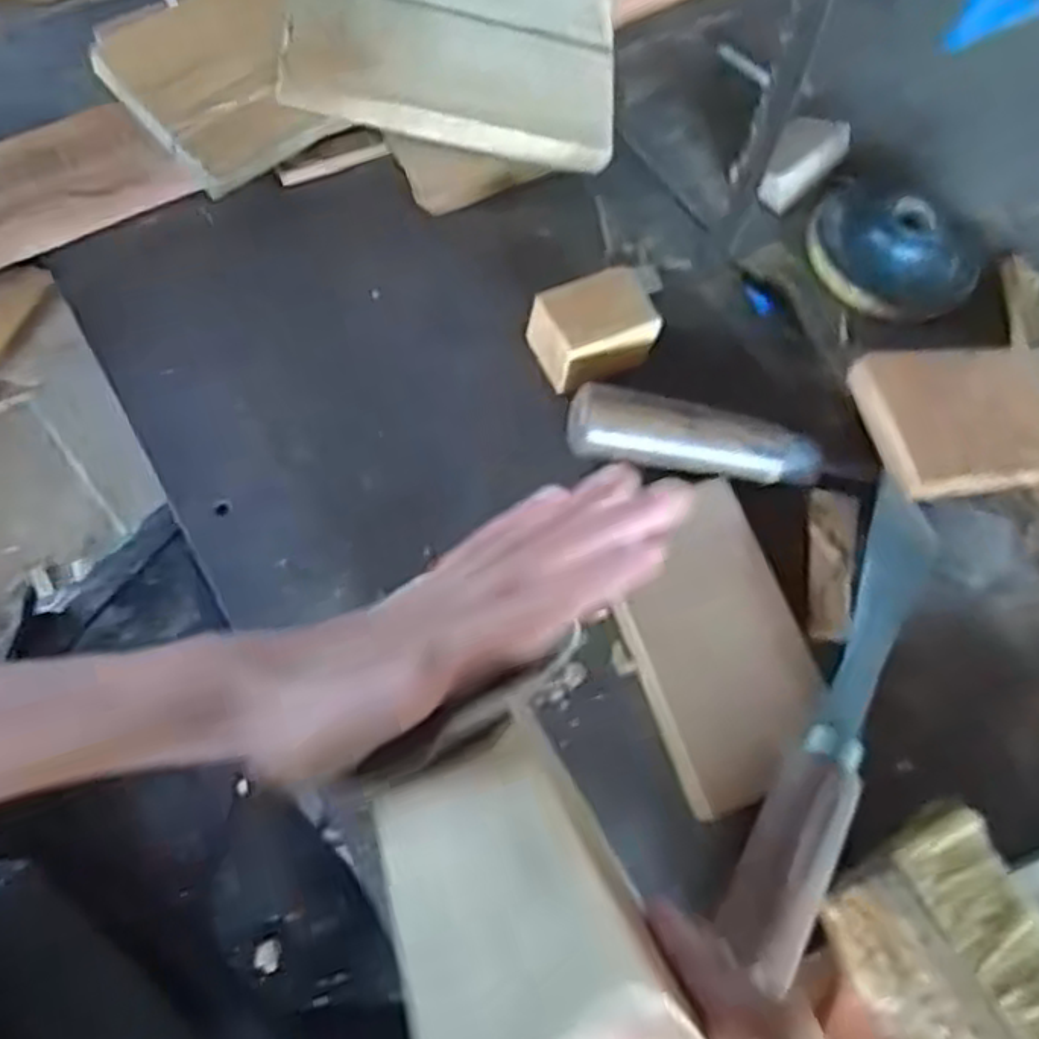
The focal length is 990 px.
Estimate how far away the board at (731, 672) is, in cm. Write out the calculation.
Edges: (686, 488), (793, 746)
True span: about 11.9 cm
Span in pixels = sqrt((793 - 686)^2 + (746 - 488)^2) = 279 px
Distance from the camera = focal length * true span / span in pixels = 990 * 11.9 / 279 = 42.2 cm
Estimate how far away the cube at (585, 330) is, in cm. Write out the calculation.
Edges: (531, 352), (654, 302)
True span: about 6.6 cm
Span in pixels = sqrt((654 - 531)^2 + (352 - 302)^2) = 133 px
Distance from the camera = focal length * true span / span in pixels = 990 * 6.6 / 133 = 49.1 cm
